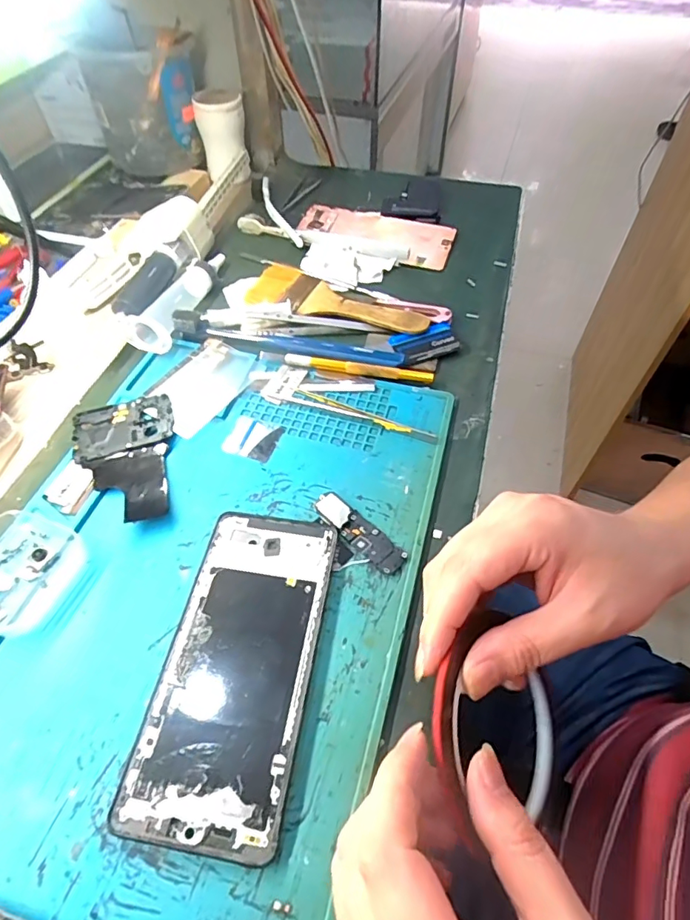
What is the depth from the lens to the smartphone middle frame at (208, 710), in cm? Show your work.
Edges: (263, 516), (185, 851)
Real span across the view ≈ 17.9 cm
Apparent span = sqrt((263 - 185)^2 + (851 - 516)^2) = 344 px
Focal length ≈ 500 px
Distance from the camera = focal length * real span / apparent span = 500 * 17.9 / 344 = 26.0 cm
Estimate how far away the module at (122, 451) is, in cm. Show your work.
Edges: (128, 401), (127, 523)
Real span across the view ≈ 8.2 cm
Apparent span = sqrt((128 - 127)^2 + (523 - 401)^2) = 122 px
Distance from the camera = focal length * real span / apparent span = 500 * 8.2 / 122 = 33.6 cm
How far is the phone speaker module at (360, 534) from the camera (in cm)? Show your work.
Edges: (316, 500), (400, 570)
Real span across the view ≈ 6.7 cm
Apparent span = sqrt((400 - 316)^2 + (570 - 500)^2) = 109 px
Distance from the camera = focal length * real span / apparent span = 500 * 6.7 / 109 = 30.7 cm
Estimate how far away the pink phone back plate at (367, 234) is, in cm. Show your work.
Edges: (299, 221), (451, 251)
Real span across the view ≈ 16.1 cm
Apparent span = sqrt((451 - 299)^2 + (251 - 221)^2) = 155 px
Distance from the camera = focal length * real span / apparent span = 500 * 16.1 / 155 = 51.9 cm
